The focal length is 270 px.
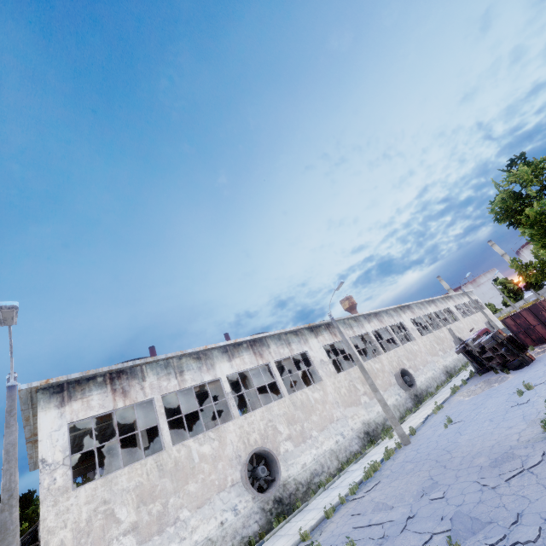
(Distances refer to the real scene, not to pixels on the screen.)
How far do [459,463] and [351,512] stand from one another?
179 inches

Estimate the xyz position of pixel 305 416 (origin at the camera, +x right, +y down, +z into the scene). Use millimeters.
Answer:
(2256, 9873, 18750)

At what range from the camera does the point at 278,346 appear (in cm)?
2142

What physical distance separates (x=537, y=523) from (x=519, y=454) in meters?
3.79

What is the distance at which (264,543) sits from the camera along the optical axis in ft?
41.4

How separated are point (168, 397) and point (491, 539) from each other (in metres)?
16.7

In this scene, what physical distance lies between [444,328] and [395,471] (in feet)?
109

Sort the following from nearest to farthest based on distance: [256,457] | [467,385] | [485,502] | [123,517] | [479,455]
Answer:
[485,502] < [479,455] < [123,517] < [467,385] < [256,457]

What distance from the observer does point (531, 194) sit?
1309cm

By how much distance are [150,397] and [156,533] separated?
5.55 metres

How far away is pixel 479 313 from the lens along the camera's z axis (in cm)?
5272

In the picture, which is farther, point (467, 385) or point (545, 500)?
point (467, 385)

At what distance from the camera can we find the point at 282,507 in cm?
1458

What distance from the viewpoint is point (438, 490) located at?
30.1 feet

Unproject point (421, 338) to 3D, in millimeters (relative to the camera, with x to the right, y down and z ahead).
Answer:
(18762, 8225, 34406)

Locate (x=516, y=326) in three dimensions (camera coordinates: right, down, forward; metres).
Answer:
(22.67, 4.96, 25.41)

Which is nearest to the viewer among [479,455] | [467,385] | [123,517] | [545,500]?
[545,500]

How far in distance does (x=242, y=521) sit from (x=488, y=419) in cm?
1292

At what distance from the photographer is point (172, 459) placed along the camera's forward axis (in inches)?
528

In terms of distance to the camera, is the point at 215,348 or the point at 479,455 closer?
the point at 479,455

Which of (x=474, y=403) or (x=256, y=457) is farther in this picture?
(x=256, y=457)

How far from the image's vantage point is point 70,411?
1256 cm

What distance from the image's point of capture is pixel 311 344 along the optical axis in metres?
23.5
